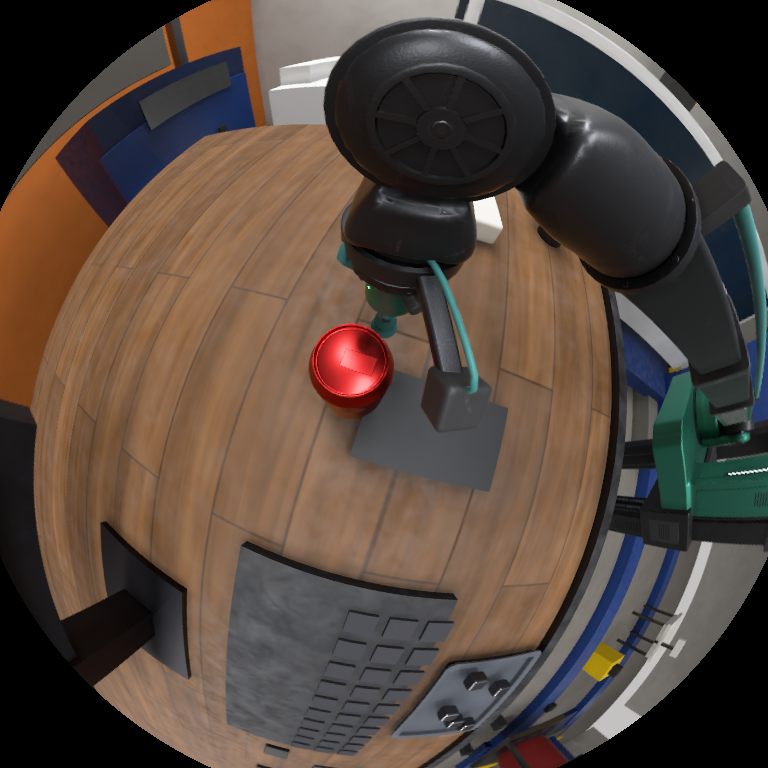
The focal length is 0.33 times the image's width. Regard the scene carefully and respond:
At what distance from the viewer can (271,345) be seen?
11.56 inches

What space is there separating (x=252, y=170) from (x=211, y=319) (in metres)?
0.41

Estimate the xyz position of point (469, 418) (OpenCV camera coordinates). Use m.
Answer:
(0.038, 0.015, 0.107)

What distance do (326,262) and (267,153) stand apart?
0.47m

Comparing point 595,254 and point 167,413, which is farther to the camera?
point 167,413

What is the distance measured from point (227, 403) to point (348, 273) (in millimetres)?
235

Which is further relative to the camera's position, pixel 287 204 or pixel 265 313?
pixel 287 204

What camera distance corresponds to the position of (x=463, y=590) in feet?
0.80

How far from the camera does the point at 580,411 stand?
32.0 centimetres

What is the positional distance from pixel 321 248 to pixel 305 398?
0.23 metres

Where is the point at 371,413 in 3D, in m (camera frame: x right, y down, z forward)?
(-0.013, 0.030, 0.258)

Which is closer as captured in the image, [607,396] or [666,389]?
[607,396]

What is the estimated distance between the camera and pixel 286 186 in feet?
1.21

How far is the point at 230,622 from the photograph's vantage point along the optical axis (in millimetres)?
183

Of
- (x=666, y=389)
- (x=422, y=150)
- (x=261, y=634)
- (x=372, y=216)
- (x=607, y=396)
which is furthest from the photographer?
(x=666, y=389)

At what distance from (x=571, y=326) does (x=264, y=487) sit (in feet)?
1.74

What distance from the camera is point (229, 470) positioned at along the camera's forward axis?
0.832 ft

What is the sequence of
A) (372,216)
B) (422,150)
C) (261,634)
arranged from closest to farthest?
(422,150) < (372,216) < (261,634)

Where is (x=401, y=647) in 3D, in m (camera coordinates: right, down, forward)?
(0.023, 0.339, 0.199)

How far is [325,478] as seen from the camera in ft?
0.87

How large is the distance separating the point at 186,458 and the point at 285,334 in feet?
0.69

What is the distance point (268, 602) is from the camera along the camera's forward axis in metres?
0.20

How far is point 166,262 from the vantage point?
1.010 feet
